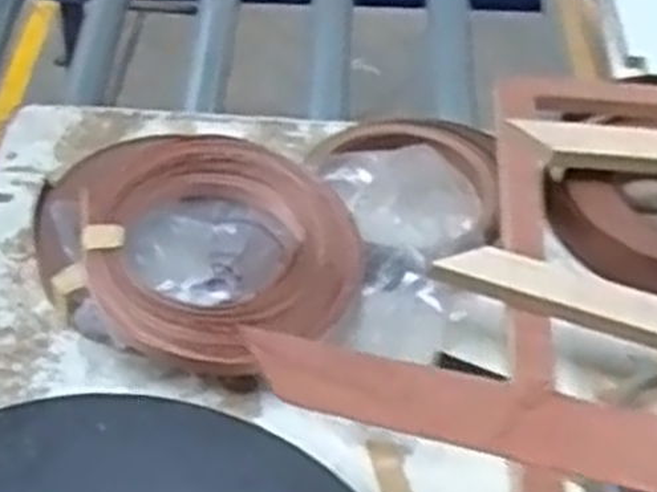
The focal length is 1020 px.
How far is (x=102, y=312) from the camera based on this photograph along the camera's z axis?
81.1 cm

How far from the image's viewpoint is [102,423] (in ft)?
2.537

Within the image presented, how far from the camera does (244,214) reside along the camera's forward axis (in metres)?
0.908

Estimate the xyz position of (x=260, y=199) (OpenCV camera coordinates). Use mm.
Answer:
(-62, -39, 897)

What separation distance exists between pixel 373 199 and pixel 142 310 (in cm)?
24.0

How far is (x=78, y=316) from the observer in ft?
2.653

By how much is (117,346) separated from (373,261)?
0.230 meters

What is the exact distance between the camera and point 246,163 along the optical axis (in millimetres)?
912

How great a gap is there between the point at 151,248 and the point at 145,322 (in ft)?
0.288

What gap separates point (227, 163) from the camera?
90.6 cm

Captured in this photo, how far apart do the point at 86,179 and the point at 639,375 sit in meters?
0.479

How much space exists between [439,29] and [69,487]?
111.5 cm

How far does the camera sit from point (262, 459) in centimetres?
75.7

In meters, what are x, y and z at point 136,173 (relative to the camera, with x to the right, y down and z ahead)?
(-0.168, -0.063, 0.875)

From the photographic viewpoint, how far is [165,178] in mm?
883

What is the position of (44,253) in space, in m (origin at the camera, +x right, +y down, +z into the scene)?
(-0.248, 0.006, 0.865)

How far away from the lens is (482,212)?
3.142ft
